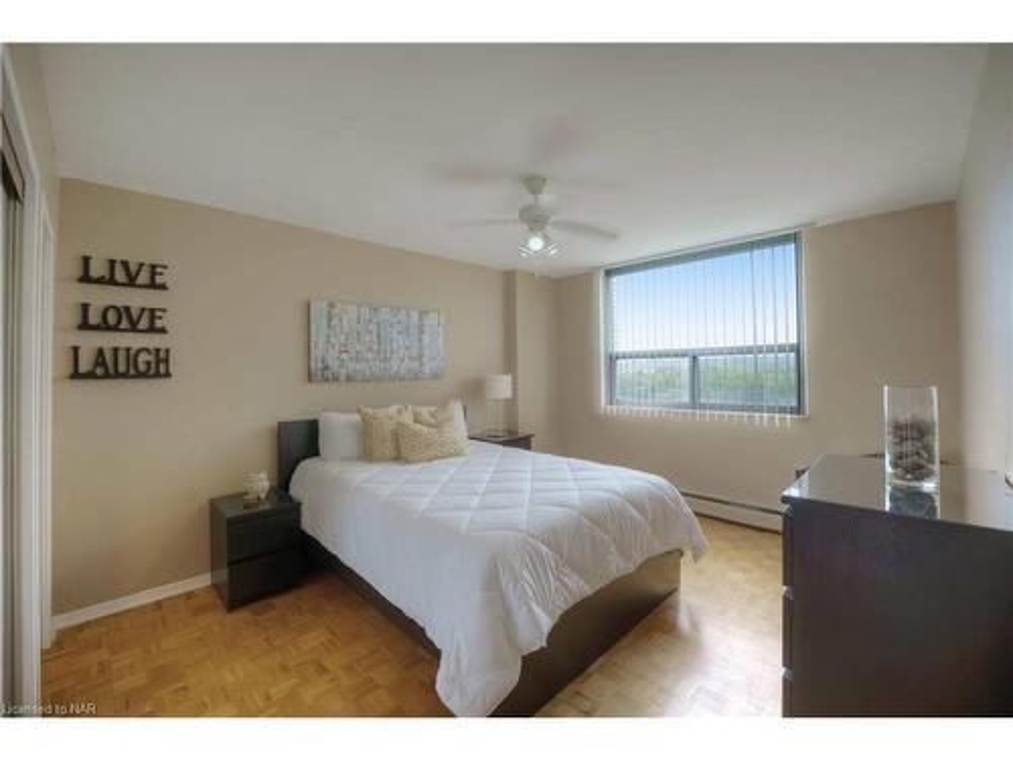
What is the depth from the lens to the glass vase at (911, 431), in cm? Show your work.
Edges: (910, 386), (912, 487)
Actual span parallel to the image plane: about 27.1 cm
Span in the image = sqrt((912 - 910)^2 + (487 - 386)^2) = 101 px
Focal length: about 420 px
Distance from the camera = focal length * actual span / span in the image = 420 * 27.1 / 101 = 112.7 cm
